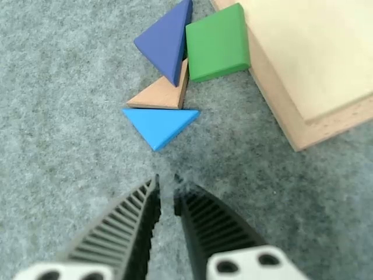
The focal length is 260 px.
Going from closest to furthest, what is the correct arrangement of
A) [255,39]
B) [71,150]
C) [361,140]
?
1. [361,140]
2. [255,39]
3. [71,150]

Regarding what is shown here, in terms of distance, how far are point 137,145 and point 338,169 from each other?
114 mm

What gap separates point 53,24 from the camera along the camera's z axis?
21.0cm

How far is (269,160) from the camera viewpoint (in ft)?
0.478

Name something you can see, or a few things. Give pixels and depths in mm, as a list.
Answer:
- light blue triangle [158, 123]: 157 mm
- tan triangle [166, 95]: 160 mm

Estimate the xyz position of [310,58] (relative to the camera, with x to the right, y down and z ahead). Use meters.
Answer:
(0.072, -0.048, 0.151)

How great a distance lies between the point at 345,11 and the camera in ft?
0.500

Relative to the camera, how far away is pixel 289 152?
144mm

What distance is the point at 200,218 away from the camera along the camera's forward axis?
10.0cm

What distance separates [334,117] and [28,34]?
231mm

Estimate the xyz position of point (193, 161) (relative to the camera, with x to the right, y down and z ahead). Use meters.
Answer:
(0.005, 0.011, 0.156)

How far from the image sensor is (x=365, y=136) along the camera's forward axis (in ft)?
0.450

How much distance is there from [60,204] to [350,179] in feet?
0.556

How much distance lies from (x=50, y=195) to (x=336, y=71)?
0.624 feet

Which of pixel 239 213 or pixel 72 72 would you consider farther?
pixel 72 72

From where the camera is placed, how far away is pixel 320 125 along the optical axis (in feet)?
0.452

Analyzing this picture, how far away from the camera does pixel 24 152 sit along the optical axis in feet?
0.614

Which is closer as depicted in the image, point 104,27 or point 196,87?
point 196,87
